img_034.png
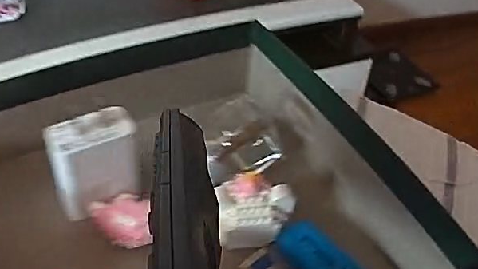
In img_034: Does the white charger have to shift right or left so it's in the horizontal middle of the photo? right
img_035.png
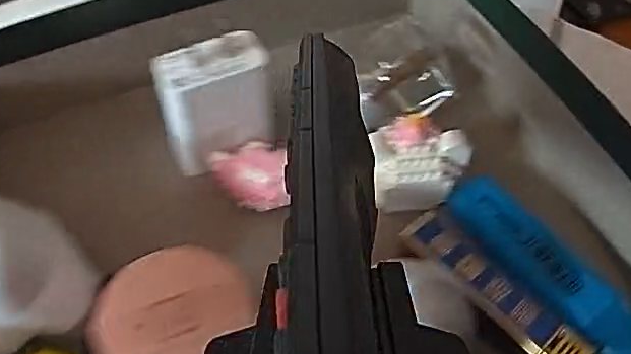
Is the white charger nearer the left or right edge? left
